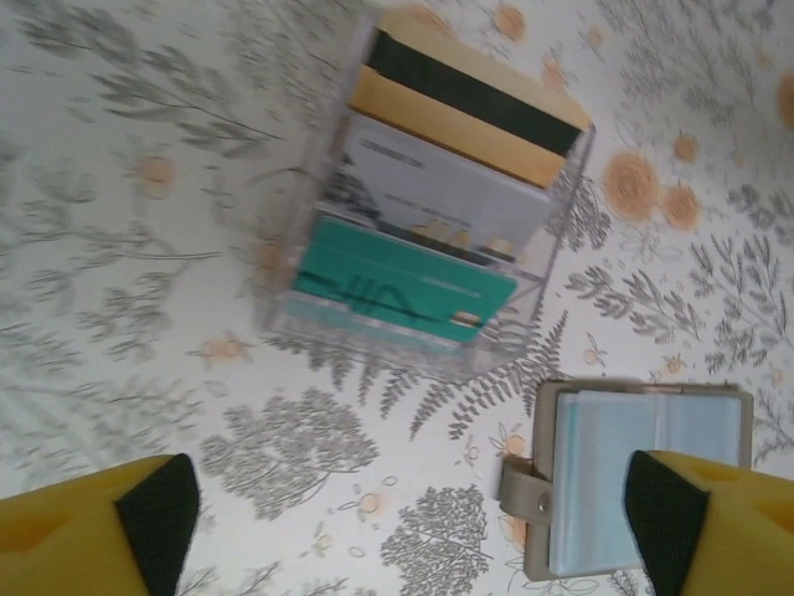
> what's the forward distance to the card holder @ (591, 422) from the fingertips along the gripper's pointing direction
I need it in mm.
Around 132 millimetres
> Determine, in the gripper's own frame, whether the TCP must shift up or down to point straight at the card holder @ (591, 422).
Down
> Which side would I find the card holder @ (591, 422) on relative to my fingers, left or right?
Right
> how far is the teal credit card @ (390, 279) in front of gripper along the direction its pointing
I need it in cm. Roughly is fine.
Around 11 centimetres
